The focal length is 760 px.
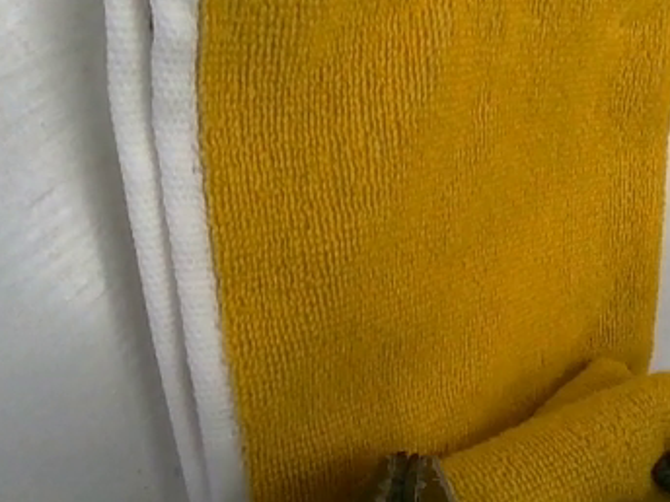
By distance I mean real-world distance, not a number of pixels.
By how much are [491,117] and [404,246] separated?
0.031 meters

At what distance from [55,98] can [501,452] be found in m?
0.099

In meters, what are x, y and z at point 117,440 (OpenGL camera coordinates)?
(-0.038, -0.033, -0.137)

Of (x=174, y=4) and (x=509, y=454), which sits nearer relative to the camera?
(x=174, y=4)

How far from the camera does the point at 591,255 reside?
0.174 meters

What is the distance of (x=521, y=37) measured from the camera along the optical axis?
0.147 m

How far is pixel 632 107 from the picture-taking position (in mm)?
170

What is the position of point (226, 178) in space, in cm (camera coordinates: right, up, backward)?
(-1.6, 1.1, -12.1)

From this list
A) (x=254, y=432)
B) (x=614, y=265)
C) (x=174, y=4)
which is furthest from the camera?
(x=614, y=265)

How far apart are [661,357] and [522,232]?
0.334ft

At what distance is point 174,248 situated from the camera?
120 millimetres

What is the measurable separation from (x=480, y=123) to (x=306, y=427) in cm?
6.5

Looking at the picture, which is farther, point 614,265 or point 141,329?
point 614,265

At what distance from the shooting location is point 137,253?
0.439 ft

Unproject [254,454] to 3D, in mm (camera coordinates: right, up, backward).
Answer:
(-14, -35, -131)

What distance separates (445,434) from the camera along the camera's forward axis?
0.154m

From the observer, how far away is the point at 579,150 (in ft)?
0.544

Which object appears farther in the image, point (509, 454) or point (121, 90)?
point (509, 454)

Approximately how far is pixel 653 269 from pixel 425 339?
0.075 metres

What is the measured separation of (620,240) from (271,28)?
4.05 inches

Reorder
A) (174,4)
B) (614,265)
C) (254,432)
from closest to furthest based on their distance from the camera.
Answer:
(174,4) → (254,432) → (614,265)

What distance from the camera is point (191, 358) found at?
4.89 inches

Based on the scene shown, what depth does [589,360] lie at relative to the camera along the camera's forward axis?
0.588ft
